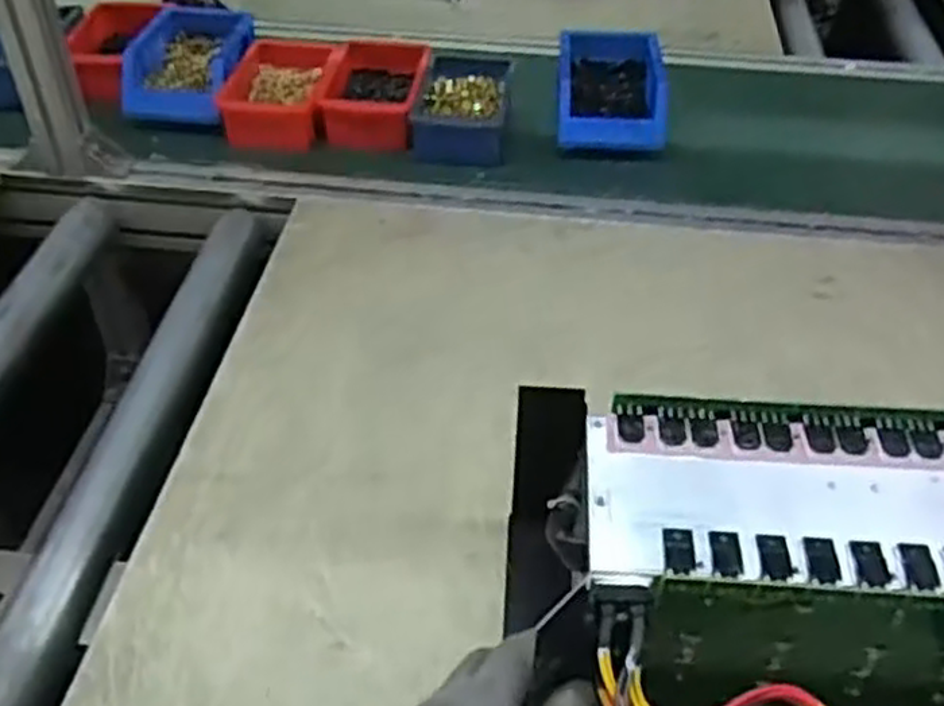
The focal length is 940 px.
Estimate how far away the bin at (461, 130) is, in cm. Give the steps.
Edge pixels: (460, 55), (460, 165)
Real size ≈ 11.5 cm
Apparent size = 165 - 55 = 110 px
Depth = focal length × real size / apparent size = 940 × 11.5 / 110 = 98.3 cm
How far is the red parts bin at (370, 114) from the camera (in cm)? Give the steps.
Edge pixels: (321, 96), (417, 95)
Real size ≈ 10.2 cm
Apparent size = √((417 - 321)² + (96 - 95)²) = 96 px
Depth = focal length × real size / apparent size = 940 × 10.2 / 96 = 99.9 cm
